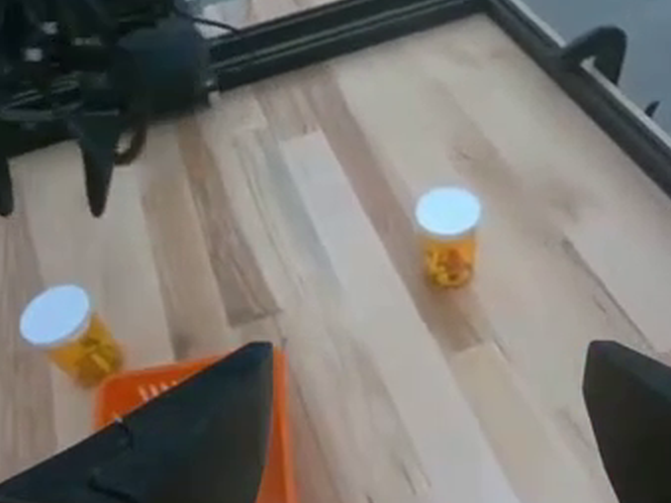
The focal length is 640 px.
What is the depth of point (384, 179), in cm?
55.7
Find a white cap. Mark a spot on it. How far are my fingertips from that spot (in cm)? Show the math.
Where the fingertips would meet: pixel (431, 364), depth ≈ 10.9 cm
White cap: pixel (58, 311), depth ≈ 41.3 cm
Ahead = object depth - fingertip depth = 41.3 - 10.9 = 30.4 cm
Right of the fingertips ≈ -21.2 cm
Down from the fingertips ≈ 1.8 cm
Straight-line distance = √(ahead² + right² + down²) = √(30.4² + (-21.2)² + 1.8²) = 37.1 cm
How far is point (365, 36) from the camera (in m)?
0.684
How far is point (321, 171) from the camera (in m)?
0.570
